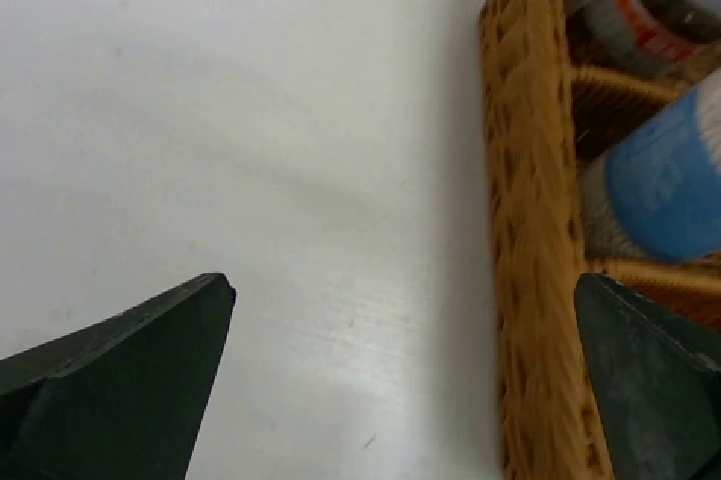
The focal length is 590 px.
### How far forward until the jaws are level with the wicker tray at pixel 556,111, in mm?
approx. 97 millimeters

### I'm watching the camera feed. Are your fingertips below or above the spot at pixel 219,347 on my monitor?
above

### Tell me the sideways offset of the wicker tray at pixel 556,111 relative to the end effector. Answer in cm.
right 5.8 centimeters

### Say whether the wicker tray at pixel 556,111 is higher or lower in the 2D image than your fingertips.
higher

